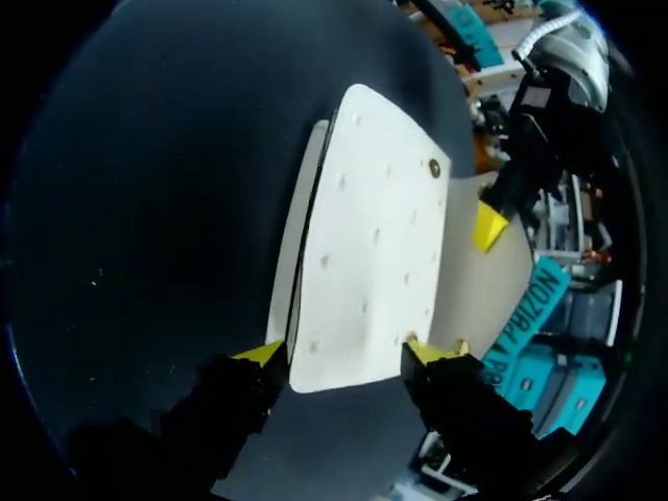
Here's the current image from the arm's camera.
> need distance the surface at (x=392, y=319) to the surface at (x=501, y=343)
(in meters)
0.765
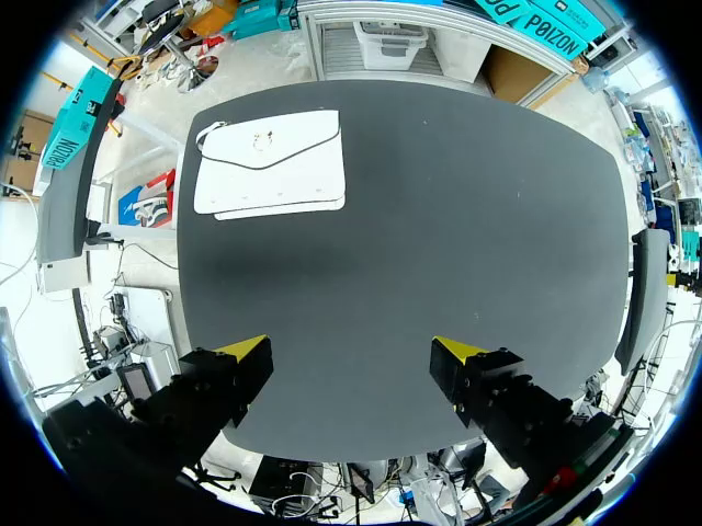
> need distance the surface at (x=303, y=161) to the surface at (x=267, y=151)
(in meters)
0.050
